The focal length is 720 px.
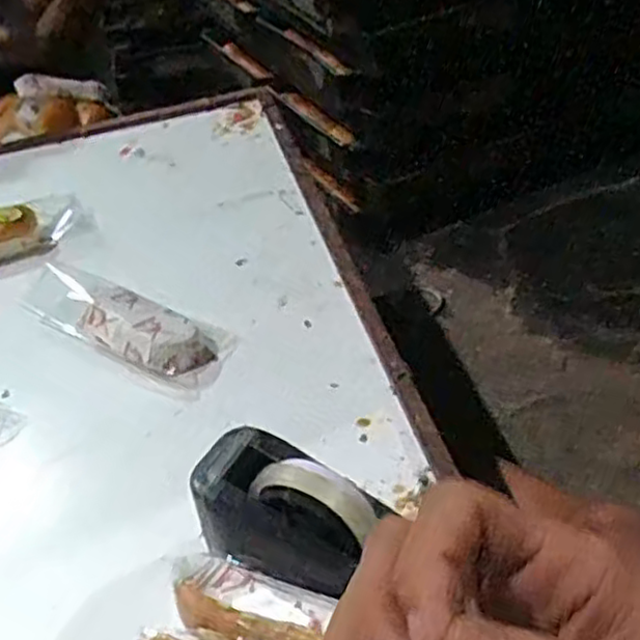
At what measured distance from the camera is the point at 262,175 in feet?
3.278

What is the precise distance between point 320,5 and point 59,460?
0.849 m

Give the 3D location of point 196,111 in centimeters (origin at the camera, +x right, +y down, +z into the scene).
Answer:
(-19.3, -32.7, 118.5)

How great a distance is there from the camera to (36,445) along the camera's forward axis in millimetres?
672

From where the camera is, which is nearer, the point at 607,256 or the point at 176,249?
the point at 176,249

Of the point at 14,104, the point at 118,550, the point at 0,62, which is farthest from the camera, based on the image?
the point at 0,62

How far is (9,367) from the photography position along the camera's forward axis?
74.4cm

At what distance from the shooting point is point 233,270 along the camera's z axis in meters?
0.843

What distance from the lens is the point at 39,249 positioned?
916mm

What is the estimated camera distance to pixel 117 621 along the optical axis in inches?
20.45

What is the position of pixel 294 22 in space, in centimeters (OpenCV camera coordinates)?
(-4.2, -51.2, 129.6)

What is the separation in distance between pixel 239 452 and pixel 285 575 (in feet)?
0.286

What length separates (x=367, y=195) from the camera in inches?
51.10

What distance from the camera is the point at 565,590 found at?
0.598 ft

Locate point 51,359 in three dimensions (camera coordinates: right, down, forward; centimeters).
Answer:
(-27.0, 4.1, 74.4)

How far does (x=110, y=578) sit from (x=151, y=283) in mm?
385

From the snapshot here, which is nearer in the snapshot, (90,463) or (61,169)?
(90,463)

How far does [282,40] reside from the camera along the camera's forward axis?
4.506ft

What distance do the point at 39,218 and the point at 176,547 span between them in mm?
531

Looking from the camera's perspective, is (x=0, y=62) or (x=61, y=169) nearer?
(x=61, y=169)

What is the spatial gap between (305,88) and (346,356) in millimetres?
862

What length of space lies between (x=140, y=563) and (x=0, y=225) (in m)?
0.514

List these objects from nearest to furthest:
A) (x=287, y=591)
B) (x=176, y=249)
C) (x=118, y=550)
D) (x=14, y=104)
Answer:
(x=287, y=591), (x=118, y=550), (x=176, y=249), (x=14, y=104)
